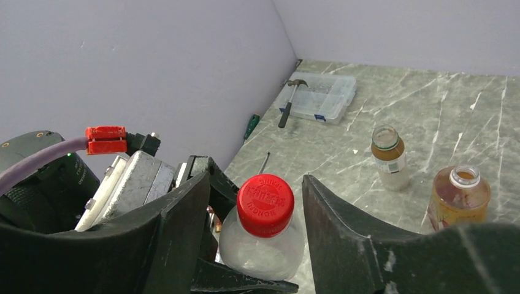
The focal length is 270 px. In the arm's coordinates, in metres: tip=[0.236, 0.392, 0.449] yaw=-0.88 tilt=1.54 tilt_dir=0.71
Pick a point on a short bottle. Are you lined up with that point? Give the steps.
Short bottle: pixel (268, 208)
Where the gripper would land if it went straight down: (258, 182)
Gap right in the image ≈ 0.004 m
Gap up in the image ≈ -0.015 m
Image right, in the arm's axes = (cos(yaw), sin(yaw)) = (cos(-0.88), sin(-0.88)) = (0.637, -0.771)
Image up, in the arm's axes = (-sin(yaw), cos(yaw)) = (0.771, 0.637)
Move = gap right * image right + gap up * image up = 0.004 * (0.637, -0.771) + (-0.015) * (0.771, 0.637) = (-0.009, -0.013) m
New position = tip + move = (0.236, 0.392) + (-0.009, -0.013) = (0.227, 0.379) m
Distance to move = sqrt((-0.009)^2 + (-0.013)^2) = 0.016 m
Lined up (within 0.02 m)? 0.016 < 0.02, so yes
